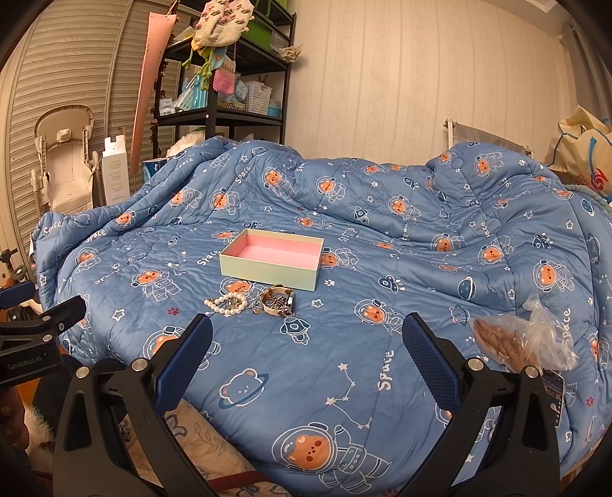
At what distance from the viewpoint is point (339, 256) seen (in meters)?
0.573

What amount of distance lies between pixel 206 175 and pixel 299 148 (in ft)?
3.587

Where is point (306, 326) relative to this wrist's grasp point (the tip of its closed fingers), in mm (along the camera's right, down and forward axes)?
(1, 91, 234)

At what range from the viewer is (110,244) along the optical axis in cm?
50.5

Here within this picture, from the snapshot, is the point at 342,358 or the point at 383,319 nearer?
the point at 342,358

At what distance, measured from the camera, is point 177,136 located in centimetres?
189.2

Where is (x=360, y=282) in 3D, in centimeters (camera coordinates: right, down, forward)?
(11.7, 7.6, 48.8)

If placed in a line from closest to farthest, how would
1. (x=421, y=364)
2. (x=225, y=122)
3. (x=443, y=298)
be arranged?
(x=421, y=364)
(x=443, y=298)
(x=225, y=122)

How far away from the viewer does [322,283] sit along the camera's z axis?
0.479 meters

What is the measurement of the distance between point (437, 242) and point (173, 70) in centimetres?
246.1

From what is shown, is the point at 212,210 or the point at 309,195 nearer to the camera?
the point at 212,210

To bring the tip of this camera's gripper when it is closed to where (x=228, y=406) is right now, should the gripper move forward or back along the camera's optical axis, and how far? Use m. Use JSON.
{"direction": "forward", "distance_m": 0.089}

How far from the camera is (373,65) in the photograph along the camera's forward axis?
1.193m

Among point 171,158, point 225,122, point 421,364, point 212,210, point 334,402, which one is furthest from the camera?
point 225,122

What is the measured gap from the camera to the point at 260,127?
1.641 metres

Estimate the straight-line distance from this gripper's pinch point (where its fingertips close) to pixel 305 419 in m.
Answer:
0.181

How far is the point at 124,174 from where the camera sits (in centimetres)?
72.2

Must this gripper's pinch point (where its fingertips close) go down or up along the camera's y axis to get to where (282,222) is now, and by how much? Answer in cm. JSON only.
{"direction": "up", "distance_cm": 11.4}

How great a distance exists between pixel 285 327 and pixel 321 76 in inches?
66.02

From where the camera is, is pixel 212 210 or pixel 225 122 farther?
pixel 225 122

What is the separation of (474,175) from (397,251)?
44.5 cm

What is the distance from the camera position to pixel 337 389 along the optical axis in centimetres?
25.6

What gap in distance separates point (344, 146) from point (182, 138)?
3.429ft

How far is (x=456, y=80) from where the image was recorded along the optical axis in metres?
1.017

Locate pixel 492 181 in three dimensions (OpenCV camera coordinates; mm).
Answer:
(636, -223, 593)

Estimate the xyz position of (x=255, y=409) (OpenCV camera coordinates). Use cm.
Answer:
(-5.8, 18.8, 22.0)

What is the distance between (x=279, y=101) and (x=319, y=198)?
1177mm
